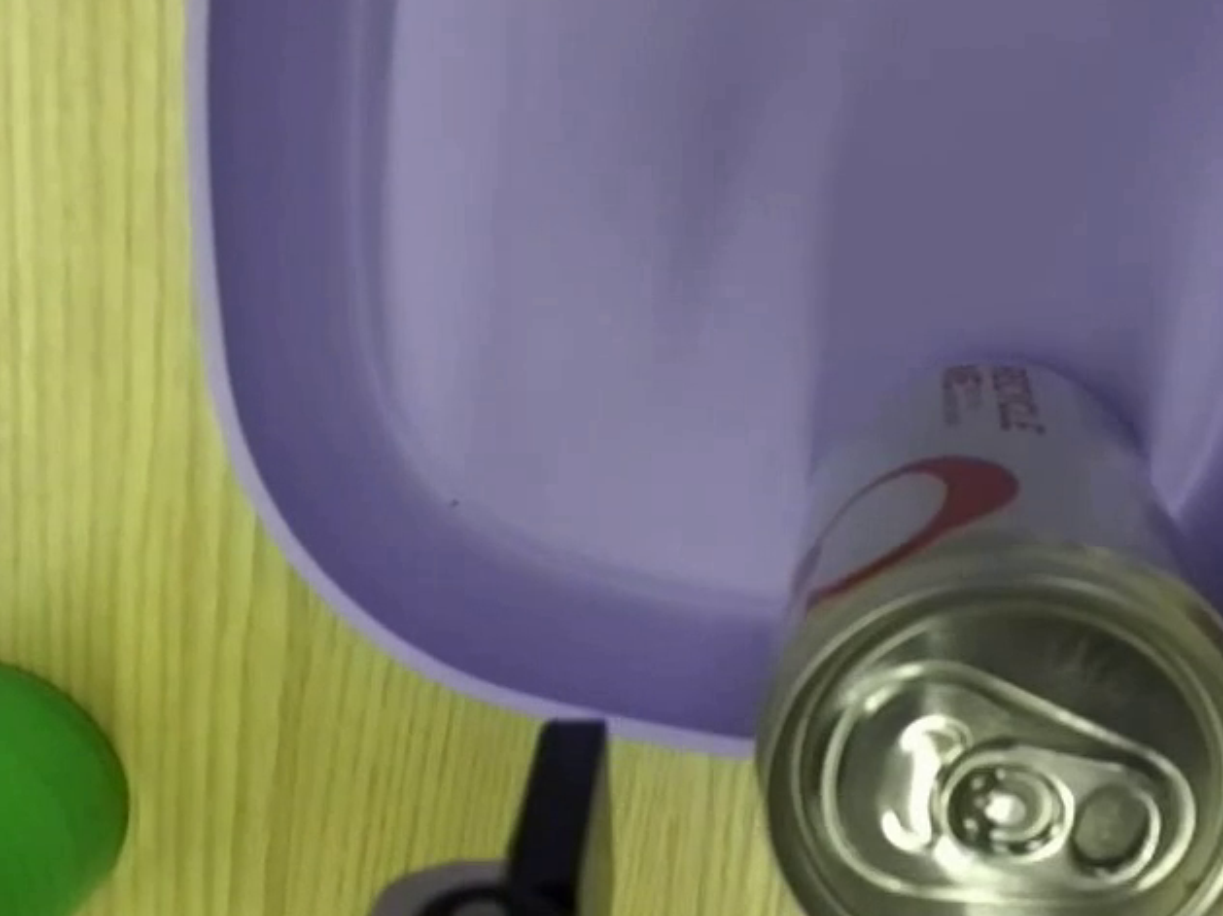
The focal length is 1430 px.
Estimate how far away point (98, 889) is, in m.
0.305
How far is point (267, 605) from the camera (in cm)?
27.7
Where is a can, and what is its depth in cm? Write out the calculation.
Pixel: (1012, 743)
Endpoints: (766, 811), (1198, 597)
Size in the image = sqrt((1198 - 766)^2 + (811 - 597)^2) = 482 px
True size: about 4.8 cm
Depth = focal length * true size / size in the image = 1430 * 4.8 / 482 = 14.2 cm
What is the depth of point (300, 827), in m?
0.294
